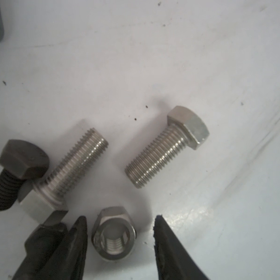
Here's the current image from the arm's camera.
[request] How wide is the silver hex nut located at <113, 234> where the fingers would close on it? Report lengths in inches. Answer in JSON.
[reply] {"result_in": 1.0}
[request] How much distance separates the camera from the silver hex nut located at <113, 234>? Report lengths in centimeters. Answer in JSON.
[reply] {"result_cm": 9.5}
